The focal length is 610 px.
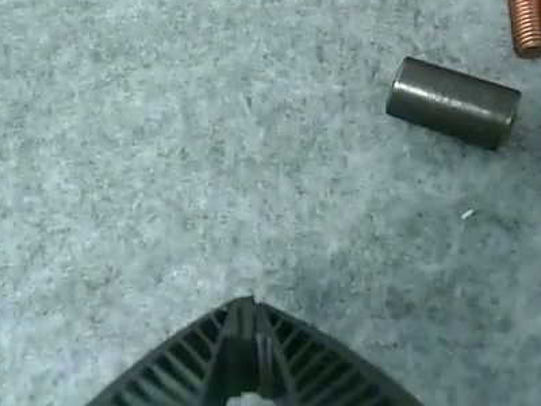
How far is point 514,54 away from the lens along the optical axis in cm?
18.9

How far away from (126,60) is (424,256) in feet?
0.38

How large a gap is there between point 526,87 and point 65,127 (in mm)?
145

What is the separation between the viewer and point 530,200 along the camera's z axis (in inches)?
6.74

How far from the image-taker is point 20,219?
18.8 centimetres

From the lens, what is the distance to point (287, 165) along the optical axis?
0.18 meters

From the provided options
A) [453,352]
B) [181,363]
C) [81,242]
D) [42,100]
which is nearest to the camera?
[181,363]

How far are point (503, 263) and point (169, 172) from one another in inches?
3.98

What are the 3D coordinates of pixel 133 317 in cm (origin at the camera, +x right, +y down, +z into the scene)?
(-3.9, 3.2, 17.3)

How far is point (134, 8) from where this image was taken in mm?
214

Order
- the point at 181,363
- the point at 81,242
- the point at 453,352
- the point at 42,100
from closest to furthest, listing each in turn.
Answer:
the point at 181,363 < the point at 453,352 < the point at 81,242 < the point at 42,100

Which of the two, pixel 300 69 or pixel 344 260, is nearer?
pixel 344 260

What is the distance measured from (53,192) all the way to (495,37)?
0.482 feet

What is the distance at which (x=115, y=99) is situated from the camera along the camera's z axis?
201mm

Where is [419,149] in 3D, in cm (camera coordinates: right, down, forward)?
(4.5, -1.6, 18.1)

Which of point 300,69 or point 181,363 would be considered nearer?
point 181,363

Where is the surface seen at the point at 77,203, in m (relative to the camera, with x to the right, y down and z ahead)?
(-0.059, 0.000, 0.188)

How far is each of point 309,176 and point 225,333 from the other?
0.08m

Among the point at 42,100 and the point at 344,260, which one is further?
the point at 42,100

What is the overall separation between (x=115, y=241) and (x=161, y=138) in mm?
35

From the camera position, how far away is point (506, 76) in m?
0.19

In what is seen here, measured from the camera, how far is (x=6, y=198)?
19.2 centimetres

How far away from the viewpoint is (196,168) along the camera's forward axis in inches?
7.39
